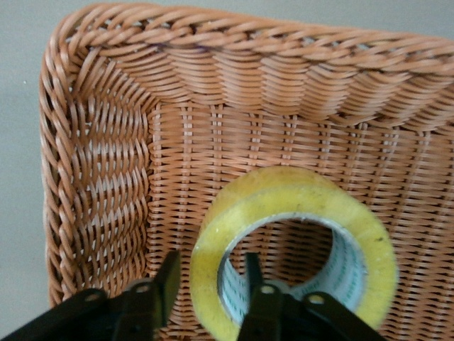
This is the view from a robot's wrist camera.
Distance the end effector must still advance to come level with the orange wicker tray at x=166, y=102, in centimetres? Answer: 2.5
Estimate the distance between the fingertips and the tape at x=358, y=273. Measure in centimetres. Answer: 8.5
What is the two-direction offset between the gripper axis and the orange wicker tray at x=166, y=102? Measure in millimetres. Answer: left 31, up 107
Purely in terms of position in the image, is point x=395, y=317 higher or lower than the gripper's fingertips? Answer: lower
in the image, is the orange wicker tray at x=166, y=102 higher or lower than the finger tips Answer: higher
